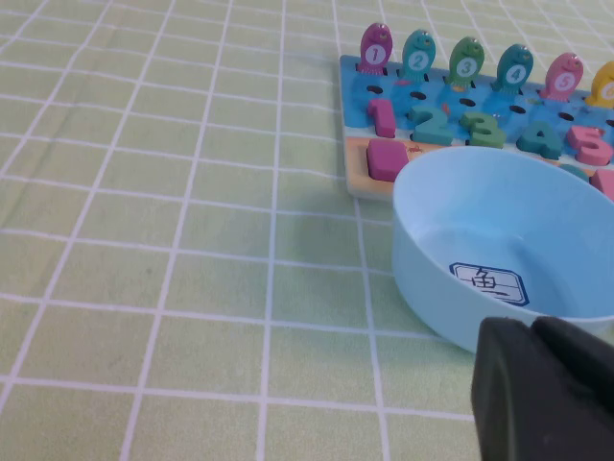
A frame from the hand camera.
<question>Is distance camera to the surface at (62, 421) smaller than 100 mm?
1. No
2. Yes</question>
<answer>1</answer>
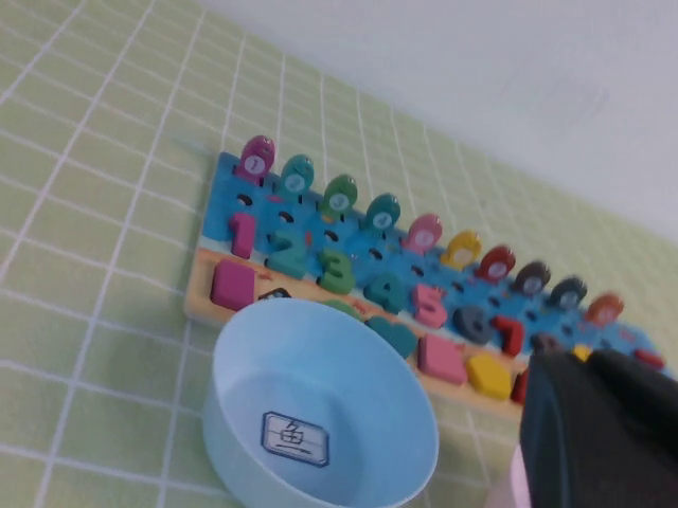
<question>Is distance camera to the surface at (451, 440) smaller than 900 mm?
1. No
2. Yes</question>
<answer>2</answer>
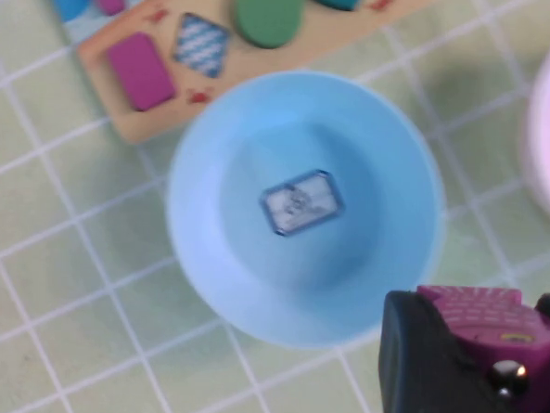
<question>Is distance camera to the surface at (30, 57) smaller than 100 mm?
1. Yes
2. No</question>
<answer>2</answer>
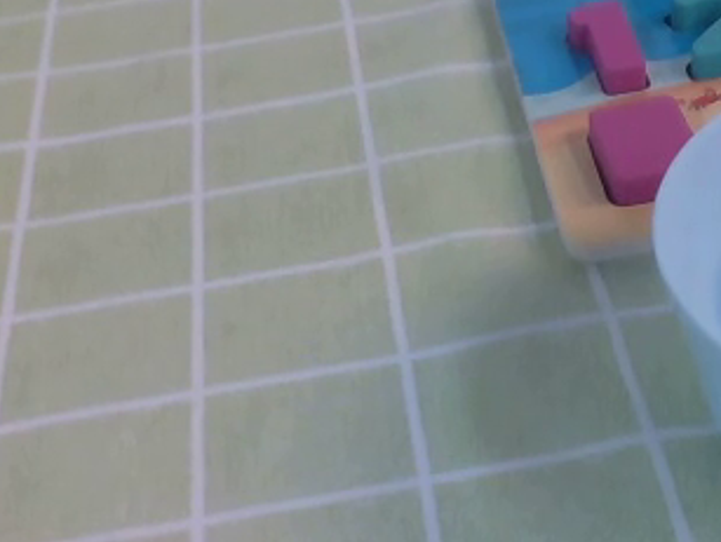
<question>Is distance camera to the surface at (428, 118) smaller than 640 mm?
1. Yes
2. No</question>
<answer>1</answer>
